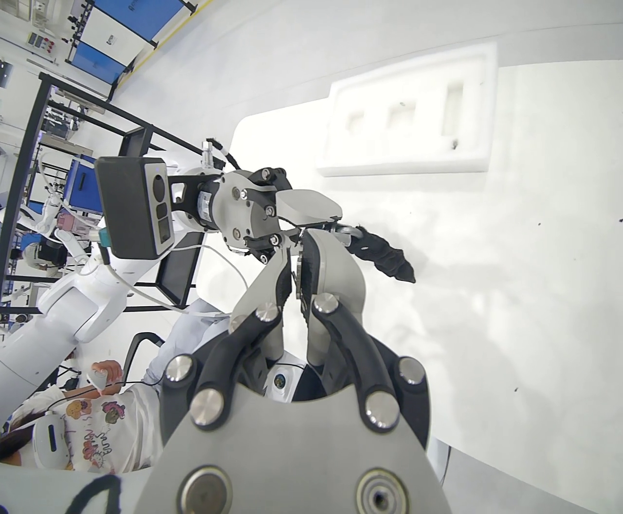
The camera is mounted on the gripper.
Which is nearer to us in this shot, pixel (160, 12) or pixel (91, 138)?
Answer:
pixel (160, 12)
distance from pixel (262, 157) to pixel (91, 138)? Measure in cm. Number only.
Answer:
540.1
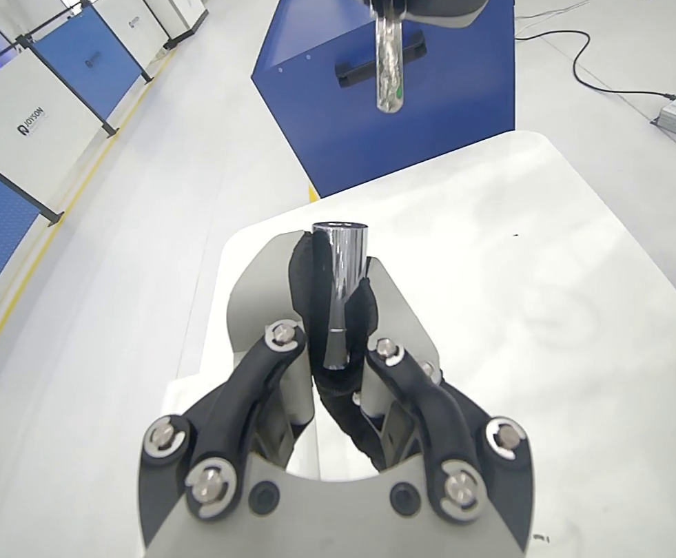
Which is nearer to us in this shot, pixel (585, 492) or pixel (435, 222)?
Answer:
pixel (585, 492)
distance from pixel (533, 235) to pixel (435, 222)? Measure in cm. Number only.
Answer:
13.2
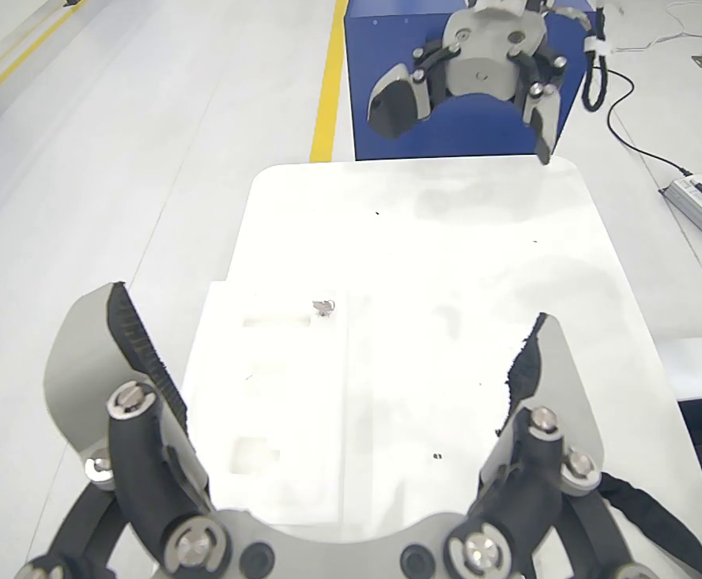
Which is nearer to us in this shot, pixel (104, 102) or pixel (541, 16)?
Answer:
pixel (541, 16)
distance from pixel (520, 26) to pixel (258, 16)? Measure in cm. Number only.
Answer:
300.8
